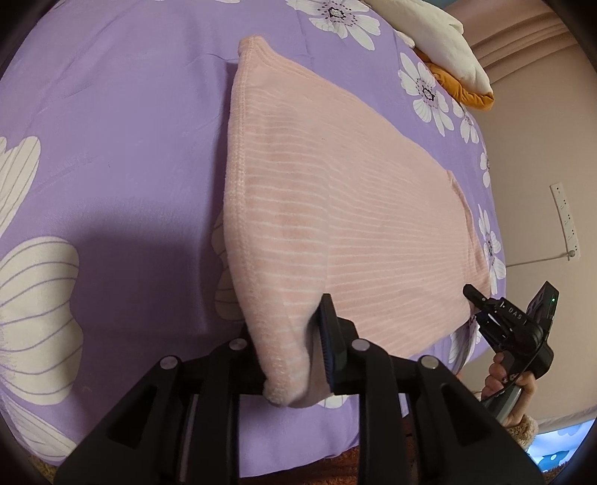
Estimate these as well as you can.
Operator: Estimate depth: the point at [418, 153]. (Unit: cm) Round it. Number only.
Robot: 26
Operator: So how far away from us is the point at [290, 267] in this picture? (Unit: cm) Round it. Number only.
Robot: 10
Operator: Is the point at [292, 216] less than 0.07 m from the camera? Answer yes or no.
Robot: no
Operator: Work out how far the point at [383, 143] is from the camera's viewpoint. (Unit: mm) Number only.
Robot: 213
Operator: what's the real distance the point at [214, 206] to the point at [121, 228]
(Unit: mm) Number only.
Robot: 49
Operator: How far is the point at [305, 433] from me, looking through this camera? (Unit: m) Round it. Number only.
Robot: 0.10
